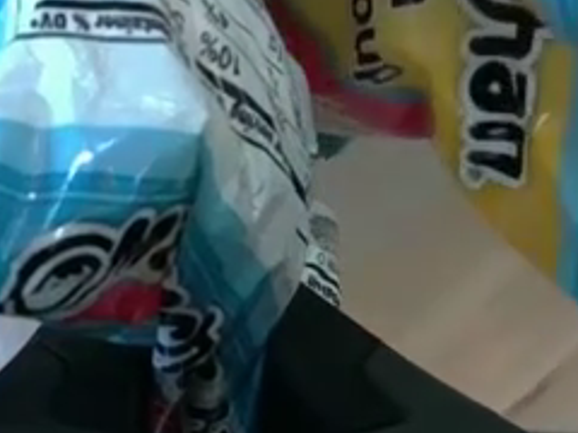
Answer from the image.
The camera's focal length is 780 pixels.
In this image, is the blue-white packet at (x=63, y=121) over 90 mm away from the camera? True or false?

False.

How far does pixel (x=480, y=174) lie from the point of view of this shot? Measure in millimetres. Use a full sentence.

The distance from the camera to pixel (x=480, y=174) is 129 mm.

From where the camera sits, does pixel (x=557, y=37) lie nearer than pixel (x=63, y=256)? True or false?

False.

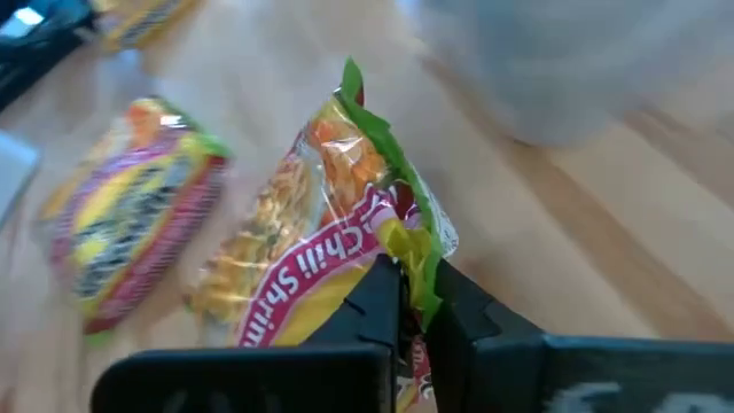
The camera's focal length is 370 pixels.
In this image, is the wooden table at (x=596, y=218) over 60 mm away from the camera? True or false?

True.

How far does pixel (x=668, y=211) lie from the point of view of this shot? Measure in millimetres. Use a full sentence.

The distance from the camera to pixel (x=668, y=211) is 126 mm.

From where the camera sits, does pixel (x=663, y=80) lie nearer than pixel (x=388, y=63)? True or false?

True.

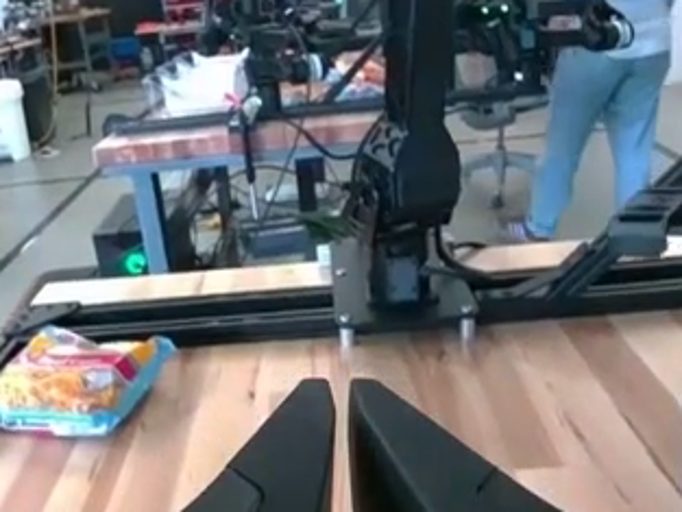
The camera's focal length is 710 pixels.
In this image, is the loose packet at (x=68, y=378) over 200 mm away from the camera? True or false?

True.

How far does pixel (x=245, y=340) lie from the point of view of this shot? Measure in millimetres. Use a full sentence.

The distance from the camera to pixel (x=245, y=340) is 652 mm.

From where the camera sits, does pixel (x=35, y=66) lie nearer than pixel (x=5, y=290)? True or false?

False.

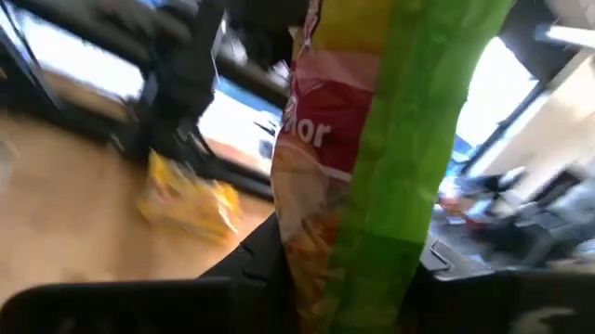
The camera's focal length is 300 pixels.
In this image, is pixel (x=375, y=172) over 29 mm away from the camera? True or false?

True.

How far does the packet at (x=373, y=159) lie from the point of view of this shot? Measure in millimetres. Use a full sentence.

The distance from the camera to the packet at (x=373, y=159) is 61 mm.

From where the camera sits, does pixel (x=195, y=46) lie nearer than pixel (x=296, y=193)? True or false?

False.

